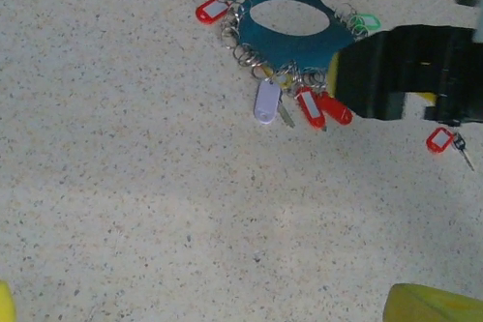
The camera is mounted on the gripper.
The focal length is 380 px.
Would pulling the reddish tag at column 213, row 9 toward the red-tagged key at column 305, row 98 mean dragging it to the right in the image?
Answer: Yes.
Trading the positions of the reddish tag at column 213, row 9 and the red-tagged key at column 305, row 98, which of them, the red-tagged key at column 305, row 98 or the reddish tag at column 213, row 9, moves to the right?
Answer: The reddish tag.
